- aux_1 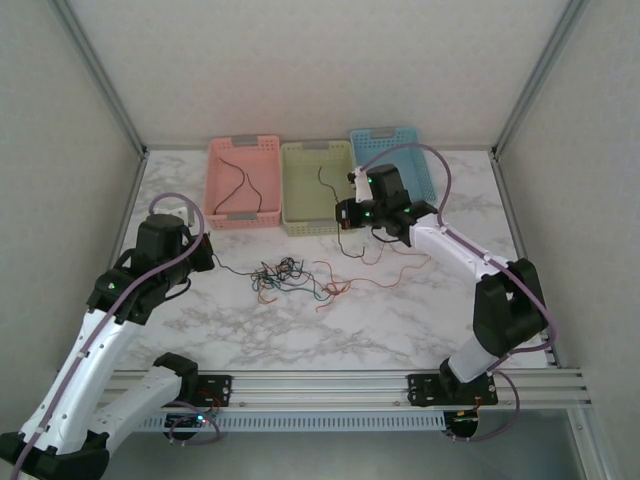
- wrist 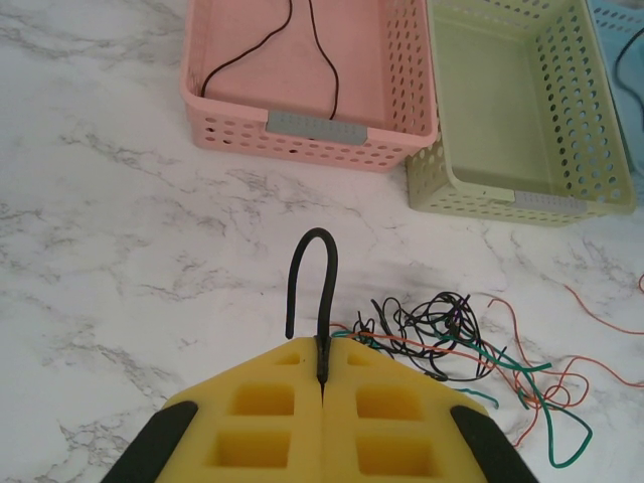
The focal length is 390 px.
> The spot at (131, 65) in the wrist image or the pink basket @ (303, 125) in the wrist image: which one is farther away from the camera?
The spot at (131, 65) in the wrist image.
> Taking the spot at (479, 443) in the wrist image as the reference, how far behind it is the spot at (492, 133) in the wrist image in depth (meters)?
0.403 m.
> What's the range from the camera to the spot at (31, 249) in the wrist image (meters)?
0.298 m.
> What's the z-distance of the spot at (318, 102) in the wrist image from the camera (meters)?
0.404 m.
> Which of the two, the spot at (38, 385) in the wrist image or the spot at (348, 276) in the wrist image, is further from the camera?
The spot at (348, 276) in the wrist image.
